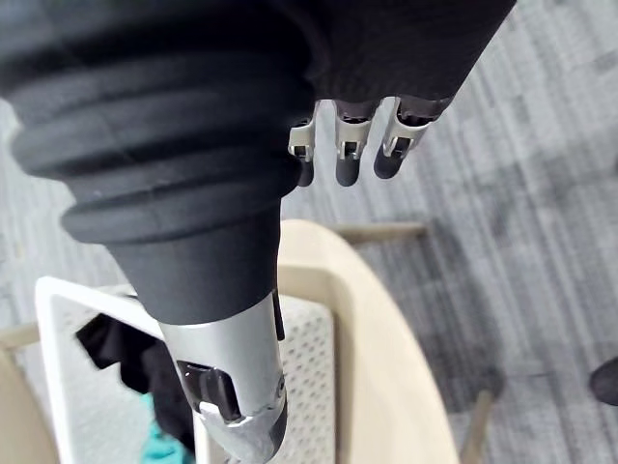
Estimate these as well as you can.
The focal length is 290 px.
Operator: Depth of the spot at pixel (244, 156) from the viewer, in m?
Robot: About 0.054 m from the camera.
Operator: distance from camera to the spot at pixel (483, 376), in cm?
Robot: The camera is 53.6 cm from the spot at pixel (483, 376).
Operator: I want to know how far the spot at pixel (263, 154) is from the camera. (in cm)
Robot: I'd estimate 5.6 cm.
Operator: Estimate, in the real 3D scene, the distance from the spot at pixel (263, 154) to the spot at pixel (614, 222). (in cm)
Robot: About 63.4 cm.
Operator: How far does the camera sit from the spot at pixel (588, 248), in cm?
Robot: Somewhere near 46.3 cm.
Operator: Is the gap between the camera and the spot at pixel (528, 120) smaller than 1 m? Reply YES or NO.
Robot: YES
